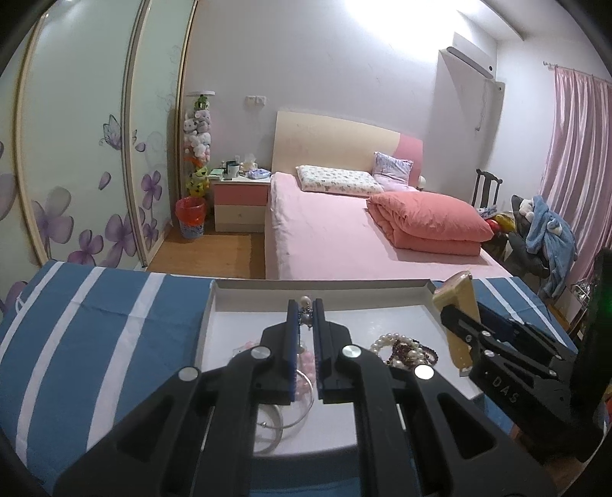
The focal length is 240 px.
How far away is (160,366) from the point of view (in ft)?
0.63

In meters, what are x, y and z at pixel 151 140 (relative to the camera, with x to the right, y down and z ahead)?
(-1.074, -0.762, 1.249)

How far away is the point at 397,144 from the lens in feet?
6.54

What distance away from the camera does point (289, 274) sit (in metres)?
0.88

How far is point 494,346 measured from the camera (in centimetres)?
9.9

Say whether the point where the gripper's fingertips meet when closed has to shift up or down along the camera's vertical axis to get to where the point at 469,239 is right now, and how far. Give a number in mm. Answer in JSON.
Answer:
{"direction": "up", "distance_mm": 96}

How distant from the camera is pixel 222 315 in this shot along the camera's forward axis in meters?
0.27

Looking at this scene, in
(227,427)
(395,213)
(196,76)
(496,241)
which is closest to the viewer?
(227,427)

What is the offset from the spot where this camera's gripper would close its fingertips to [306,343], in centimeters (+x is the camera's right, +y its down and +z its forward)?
(0.1, 7.2, 12.3)

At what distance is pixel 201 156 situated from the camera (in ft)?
5.49

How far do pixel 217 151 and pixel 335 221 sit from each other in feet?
4.24

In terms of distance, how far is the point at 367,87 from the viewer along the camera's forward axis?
1.74 meters

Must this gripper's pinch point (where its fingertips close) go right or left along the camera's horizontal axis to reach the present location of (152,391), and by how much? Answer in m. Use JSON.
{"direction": "left", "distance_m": 0.152}

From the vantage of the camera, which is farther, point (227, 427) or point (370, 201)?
point (370, 201)

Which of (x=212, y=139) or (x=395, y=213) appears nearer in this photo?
(x=395, y=213)

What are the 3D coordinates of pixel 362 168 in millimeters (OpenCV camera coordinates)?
(534, -762, 2060)

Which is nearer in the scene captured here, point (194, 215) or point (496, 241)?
point (194, 215)

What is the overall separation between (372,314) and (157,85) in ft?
6.03

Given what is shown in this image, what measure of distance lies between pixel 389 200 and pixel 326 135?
1005 millimetres

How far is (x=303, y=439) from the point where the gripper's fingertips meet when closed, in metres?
0.13

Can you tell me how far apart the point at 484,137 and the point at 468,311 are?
324.3 centimetres

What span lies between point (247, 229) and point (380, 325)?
1.75 m

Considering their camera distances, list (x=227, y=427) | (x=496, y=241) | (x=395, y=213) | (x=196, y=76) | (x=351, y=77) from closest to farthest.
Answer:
1. (x=227, y=427)
2. (x=395, y=213)
3. (x=196, y=76)
4. (x=351, y=77)
5. (x=496, y=241)

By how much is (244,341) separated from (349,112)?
2.15 m

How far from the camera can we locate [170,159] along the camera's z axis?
1.66 metres

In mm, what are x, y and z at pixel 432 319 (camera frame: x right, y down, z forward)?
(192, 106, 308)

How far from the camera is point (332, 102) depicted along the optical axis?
1.78m
